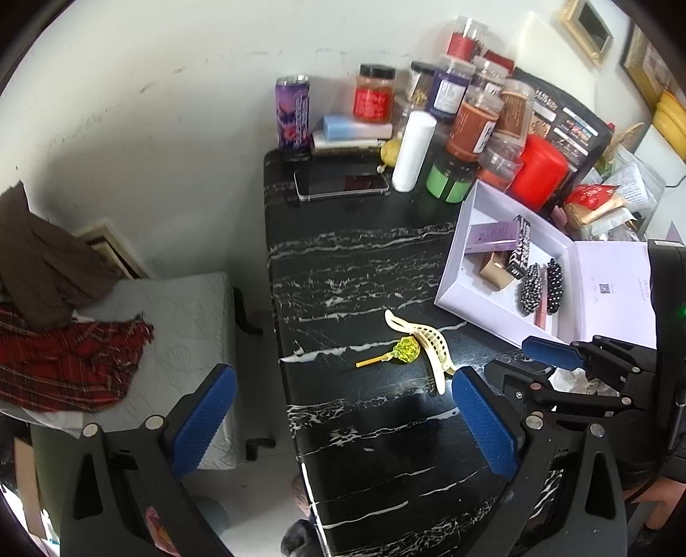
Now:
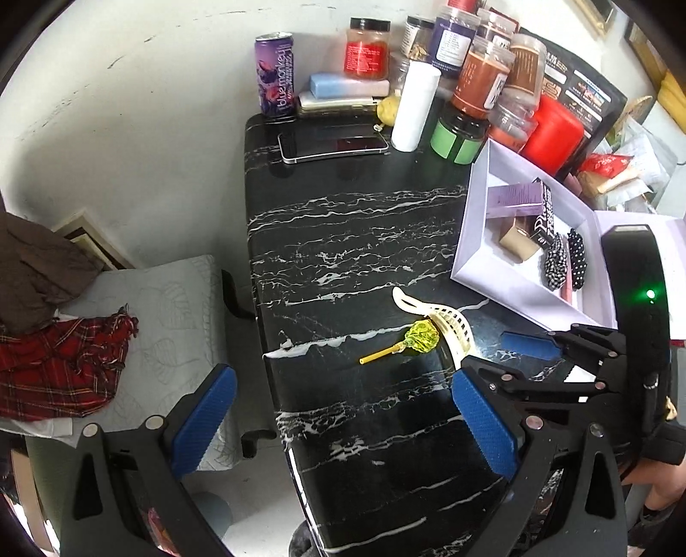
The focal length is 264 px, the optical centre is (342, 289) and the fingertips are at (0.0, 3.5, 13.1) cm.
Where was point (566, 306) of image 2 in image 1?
[536, 329]
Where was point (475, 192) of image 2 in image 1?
[460, 229]
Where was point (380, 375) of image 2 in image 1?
[373, 378]
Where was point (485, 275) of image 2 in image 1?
[463, 301]
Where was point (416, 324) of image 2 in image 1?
[402, 339]
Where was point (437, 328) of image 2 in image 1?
[419, 343]
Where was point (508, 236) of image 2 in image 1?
[487, 268]
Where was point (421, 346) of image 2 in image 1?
[405, 357]
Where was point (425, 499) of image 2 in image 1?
[407, 485]
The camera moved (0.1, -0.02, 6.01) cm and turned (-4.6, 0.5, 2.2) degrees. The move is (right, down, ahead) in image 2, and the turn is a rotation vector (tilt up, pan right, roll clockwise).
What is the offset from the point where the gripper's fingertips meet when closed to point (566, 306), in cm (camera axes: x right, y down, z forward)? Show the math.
Same point in image 1: (536, 329)
Lens distortion: too large to triangulate
Depth by eye ~ 18.9 cm
Right of the camera ~ 22.0 cm
Down from the camera ~ 1.6 cm
Offset = (right, down, depth) - fingertips = (22.0, 1.6, 18.9) - (0.0, 3.5, 13.1) = (22.0, -1.9, 5.8) cm
Between the fingers? no
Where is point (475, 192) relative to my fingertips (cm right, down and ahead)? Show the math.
Same point in image 1: (460, 229)
Lens distortion: too large to triangulate
Depth by eye ~ 27.3 cm
Right of the camera ~ 16.1 cm
Down from the camera ~ -11.8 cm
Offset = (right, down, depth) - fingertips = (16.1, -11.8, 27.3) - (0.0, 3.5, 13.1) = (16.1, -15.3, 14.2) cm
Between the fingers? no
